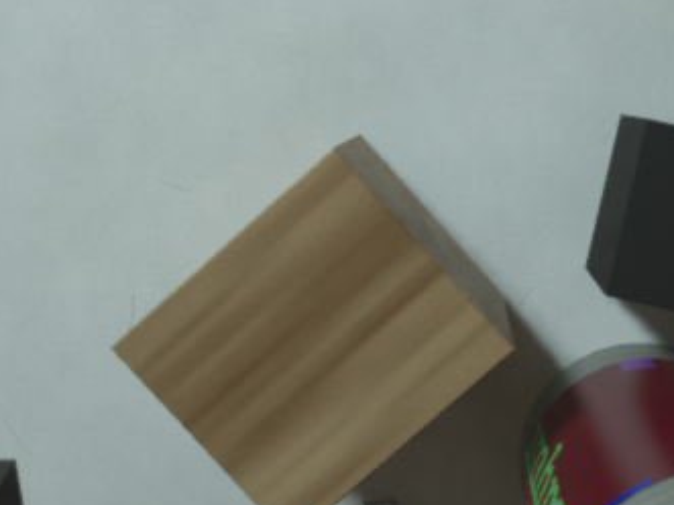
From the lens, point (497, 229) is about 25.1 cm away.
The depth of point (491, 82) is 24.6 cm.
The block near (322, 337) appears at a camera distance of 19.9 cm.
The photo places point (157, 129) at a depth of 25.5 cm.
The photo places point (420, 23) at a depth of 24.6 cm.
The scene depth at point (622, 149) is 23.2 cm.
In camera coordinates, point (436, 314) has a depth of 19.7 cm.
